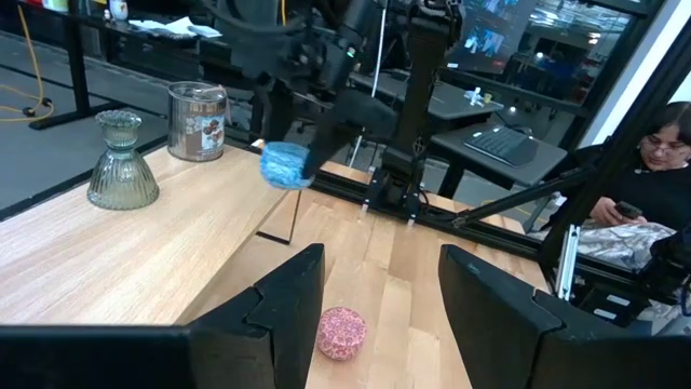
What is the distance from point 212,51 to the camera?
2015mm

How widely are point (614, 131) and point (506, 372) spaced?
75.2 cm

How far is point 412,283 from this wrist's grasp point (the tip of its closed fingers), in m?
0.529

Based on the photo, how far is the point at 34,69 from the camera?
307.8 cm

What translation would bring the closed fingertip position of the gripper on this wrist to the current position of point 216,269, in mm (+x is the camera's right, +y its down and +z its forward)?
(-136, 49, 222)

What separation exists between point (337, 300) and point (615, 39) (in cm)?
395.0

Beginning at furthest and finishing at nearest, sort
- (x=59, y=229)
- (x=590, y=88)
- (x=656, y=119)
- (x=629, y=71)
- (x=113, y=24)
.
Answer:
(x=590, y=88), (x=629, y=71), (x=113, y=24), (x=656, y=119), (x=59, y=229)

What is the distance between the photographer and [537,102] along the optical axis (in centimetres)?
342.1

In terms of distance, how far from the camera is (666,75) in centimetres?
55.9

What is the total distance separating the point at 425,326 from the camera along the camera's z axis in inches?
20.91

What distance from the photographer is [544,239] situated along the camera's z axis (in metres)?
0.767

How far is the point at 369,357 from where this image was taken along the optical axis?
0.462 m

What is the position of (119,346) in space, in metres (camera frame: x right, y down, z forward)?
(-0.023, 0.015, 0.035)

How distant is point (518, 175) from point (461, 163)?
0.582ft

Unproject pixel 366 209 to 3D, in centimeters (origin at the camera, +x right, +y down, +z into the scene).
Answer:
(4.0, 2.4, 78.5)

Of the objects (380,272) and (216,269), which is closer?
(216,269)

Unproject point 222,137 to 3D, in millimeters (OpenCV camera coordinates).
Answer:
(-183, -89, 509)

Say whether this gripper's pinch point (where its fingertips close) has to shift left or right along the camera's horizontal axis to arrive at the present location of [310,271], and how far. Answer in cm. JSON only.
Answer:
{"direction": "left", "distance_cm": 1.9}

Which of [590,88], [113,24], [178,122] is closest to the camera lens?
[178,122]

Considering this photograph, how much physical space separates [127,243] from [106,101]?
3.289 meters

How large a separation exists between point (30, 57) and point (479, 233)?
14.449ft

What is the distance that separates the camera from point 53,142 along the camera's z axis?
2214 millimetres

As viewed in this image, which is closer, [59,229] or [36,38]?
[59,229]

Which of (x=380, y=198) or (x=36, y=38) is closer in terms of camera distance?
(x=380, y=198)

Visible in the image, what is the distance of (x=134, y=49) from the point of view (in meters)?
3.497

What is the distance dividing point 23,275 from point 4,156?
242.1 centimetres

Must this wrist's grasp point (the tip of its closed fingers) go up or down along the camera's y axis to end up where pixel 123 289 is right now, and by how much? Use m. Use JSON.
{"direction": "down", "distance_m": 0.056}
